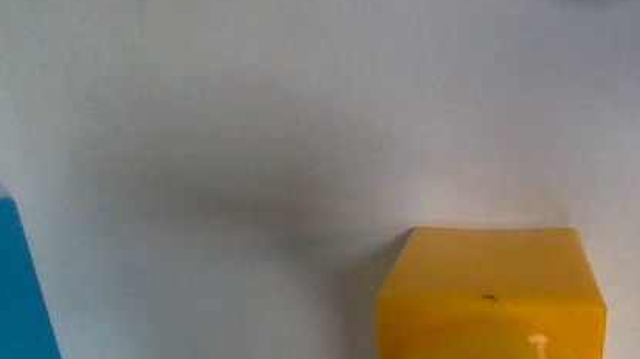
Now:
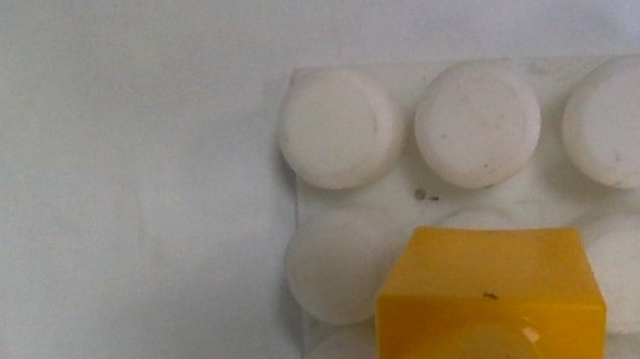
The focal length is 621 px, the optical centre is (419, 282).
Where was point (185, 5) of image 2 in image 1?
out of view
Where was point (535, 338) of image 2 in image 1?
moved
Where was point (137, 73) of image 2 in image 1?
out of view
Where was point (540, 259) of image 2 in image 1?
moved
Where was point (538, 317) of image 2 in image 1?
moved
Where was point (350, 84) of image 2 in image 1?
out of view
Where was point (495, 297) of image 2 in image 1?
moved
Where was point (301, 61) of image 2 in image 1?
out of view
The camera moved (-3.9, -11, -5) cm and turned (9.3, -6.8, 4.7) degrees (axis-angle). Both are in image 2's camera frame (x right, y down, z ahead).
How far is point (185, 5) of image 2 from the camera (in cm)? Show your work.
In image 1: out of view, so can't triangulate
Estimated depth ≈ 15.6 cm
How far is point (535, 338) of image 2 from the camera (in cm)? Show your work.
In image 1: it moved, so can't triangulate
Estimated depth ≈ 8.3 cm
